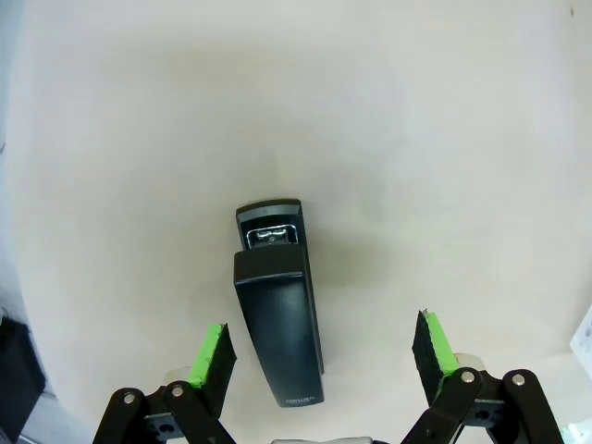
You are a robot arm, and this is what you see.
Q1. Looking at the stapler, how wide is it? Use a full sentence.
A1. The stapler measures 3.0 cm across.

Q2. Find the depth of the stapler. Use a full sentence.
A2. From the viewpoint of this photo, the stapler is 13.4 cm away.

